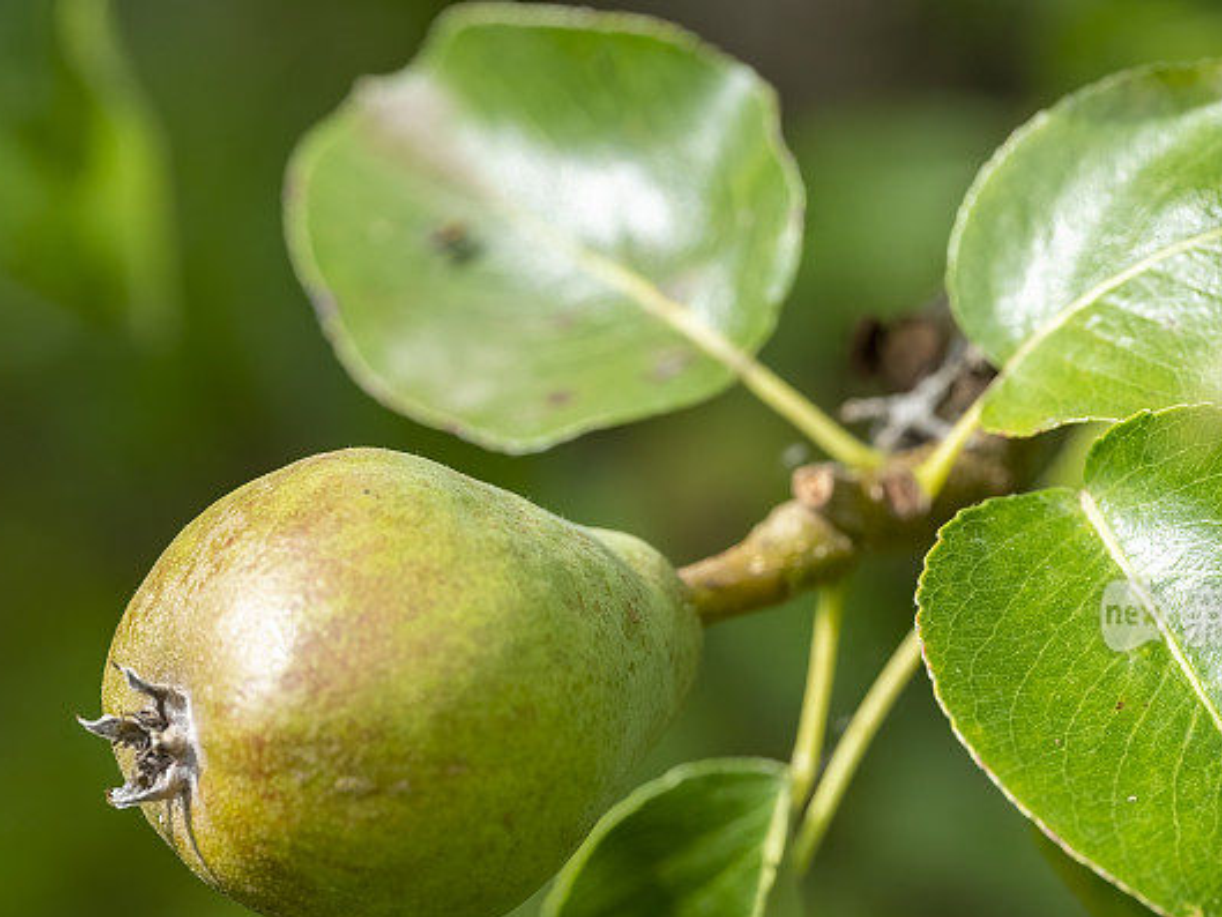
<question>checking depth order, the brown woody branch or the point at (202,560) nearer the camera?</question>
<answer>The point at (202,560)</answer>
<question>Which is the more distant of the green pear and the leaf petiole near (853,749)?</question>
<answer>The leaf petiole</answer>
<question>is the point at (1220,202) further away than 10 centimetres from cam
Answer yes or no.</question>
<answer>Yes</answer>
